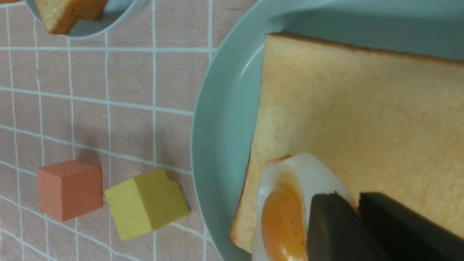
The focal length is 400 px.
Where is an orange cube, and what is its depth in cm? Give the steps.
Position in the image: (70, 179)
Endpoints: (38, 192), (101, 188)
Size in pixels = √((101 - 38)² + (192 - 188)²) = 63 px
Physical size ≈ 4.8 cm
Depth = focal length · physical size / size in pixels = 400 · 4.8 / 63 = 30.5 cm
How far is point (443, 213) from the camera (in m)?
0.152
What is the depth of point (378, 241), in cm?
9.4
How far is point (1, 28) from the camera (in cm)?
39.4
